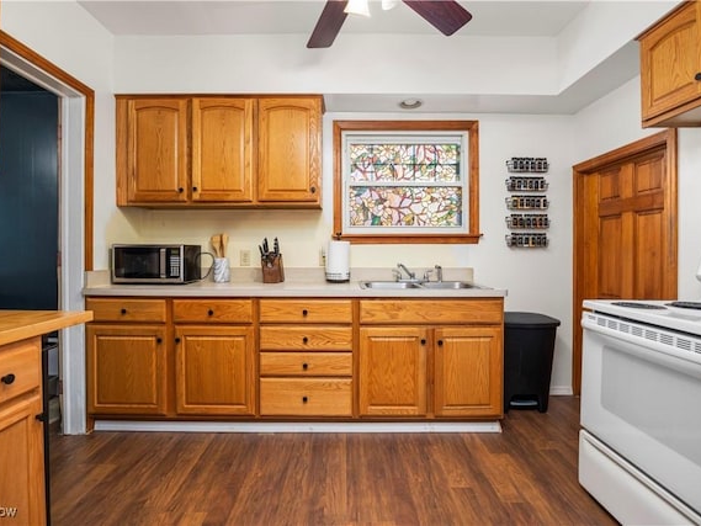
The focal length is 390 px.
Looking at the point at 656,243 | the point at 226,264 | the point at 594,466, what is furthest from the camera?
the point at 226,264

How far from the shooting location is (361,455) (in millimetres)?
2160

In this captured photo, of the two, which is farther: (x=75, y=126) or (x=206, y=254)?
(x=206, y=254)

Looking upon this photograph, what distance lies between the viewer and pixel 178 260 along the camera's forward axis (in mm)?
2502

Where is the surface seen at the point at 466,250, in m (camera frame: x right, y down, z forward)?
(0.89, -0.10, 3.03)

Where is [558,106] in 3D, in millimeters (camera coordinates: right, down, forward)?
(1512, -1140, 2885)

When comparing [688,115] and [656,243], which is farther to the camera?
[656,243]

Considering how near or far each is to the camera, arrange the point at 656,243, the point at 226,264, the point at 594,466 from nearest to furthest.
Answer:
the point at 594,466, the point at 656,243, the point at 226,264

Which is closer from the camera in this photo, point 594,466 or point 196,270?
point 594,466

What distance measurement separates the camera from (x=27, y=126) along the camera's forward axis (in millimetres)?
2799

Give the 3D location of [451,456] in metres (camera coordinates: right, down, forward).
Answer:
(0.55, 1.06, 2.16)

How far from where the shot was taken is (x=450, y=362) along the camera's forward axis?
2.38 m

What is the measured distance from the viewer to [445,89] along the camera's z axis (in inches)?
105

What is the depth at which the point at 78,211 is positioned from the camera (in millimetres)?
2369

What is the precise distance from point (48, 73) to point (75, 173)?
0.56m

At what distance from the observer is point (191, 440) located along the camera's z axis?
2.32 m

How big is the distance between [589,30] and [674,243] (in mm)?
1320

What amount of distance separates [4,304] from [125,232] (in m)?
1.11

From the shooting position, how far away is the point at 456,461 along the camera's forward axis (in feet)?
6.91

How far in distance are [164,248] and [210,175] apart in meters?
0.57

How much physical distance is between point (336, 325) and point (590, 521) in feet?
4.84

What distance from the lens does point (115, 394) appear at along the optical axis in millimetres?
2370

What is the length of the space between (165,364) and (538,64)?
313 cm
